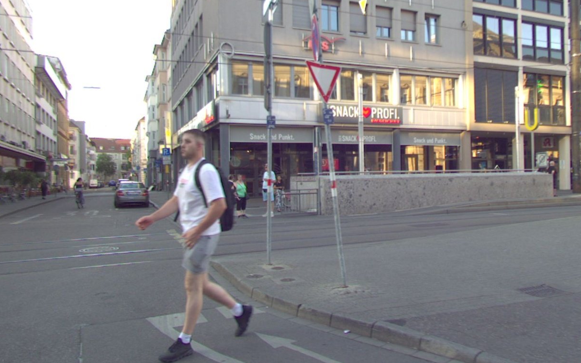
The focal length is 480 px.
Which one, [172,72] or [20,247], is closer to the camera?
[20,247]

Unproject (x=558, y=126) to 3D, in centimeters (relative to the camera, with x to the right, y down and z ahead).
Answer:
(1858, -374, 3139)

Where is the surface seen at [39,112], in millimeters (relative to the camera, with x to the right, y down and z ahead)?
(-26515, -7193, 53515)

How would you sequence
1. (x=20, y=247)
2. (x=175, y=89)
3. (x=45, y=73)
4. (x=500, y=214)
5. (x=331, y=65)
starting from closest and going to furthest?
(x=331, y=65) < (x=20, y=247) < (x=500, y=214) < (x=175, y=89) < (x=45, y=73)

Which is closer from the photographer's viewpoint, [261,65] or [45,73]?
[261,65]

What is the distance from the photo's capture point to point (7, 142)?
37586mm

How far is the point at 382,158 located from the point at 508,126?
8530mm

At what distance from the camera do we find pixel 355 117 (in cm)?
2574

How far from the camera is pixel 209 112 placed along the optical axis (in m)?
24.5

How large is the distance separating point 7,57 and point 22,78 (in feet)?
19.4

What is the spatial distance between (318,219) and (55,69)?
62016 millimetres

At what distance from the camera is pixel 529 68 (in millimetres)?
30267

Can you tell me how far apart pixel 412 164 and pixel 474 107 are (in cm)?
666

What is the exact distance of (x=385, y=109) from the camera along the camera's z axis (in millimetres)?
26423

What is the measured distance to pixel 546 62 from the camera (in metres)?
30.9

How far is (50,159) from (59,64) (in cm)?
2149

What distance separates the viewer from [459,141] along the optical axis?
1132 inches

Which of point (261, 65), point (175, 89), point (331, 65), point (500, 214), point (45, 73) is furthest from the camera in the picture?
point (45, 73)

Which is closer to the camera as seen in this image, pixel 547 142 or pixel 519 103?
pixel 519 103

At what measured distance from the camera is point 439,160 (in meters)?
32.7

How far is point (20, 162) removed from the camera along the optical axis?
41.7 metres

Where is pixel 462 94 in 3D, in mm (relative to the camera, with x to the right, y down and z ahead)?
(10639, -5239, 28535)

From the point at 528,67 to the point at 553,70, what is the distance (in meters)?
2.32
